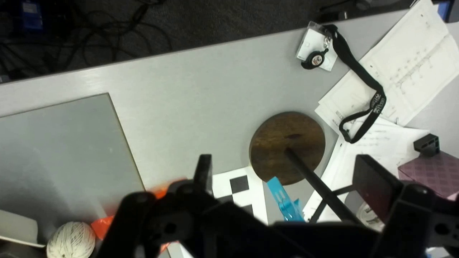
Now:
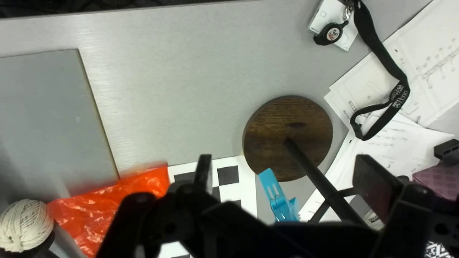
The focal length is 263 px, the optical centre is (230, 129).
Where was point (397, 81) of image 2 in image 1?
[375, 91]
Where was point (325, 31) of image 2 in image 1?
[310, 58]
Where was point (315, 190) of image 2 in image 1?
[313, 191]
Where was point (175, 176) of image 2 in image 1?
hidden
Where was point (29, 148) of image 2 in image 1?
[71, 178]
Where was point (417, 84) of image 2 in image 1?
[392, 92]
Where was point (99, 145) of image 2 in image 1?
[129, 169]
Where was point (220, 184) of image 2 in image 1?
[233, 192]
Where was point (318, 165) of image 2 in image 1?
[315, 168]
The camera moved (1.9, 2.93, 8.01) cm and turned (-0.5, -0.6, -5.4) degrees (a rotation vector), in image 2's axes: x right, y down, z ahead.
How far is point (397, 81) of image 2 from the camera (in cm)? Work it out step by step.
In image 1: (375, 91)
Lens distortion: small
Corrected for the turn = (375, 91) rotated by (0.5, 0.6, 5.4) degrees = (382, 102)
Parallax in y = 102 - 81 = 21 px
Pixels from centre = 102 - 129 = -27 px
Depth = (focal length * move down - pixels from centre * move ahead) / parallax = (263 * 2.93 - (-27) * 8.01) / 21 = (770.59 - (-216.27)) / 21 = 986.86 / 21 = 47.0 cm
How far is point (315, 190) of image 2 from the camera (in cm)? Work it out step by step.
In image 1: (313, 191)
Lens distortion: small
Corrected for the turn = (313, 191) rotated by (0.5, 0.6, 5.4) degrees = (310, 196)
Parallax in y = 196 - 190 = 6 px, too small to triangulate
Depth by eye: about 54.7 cm
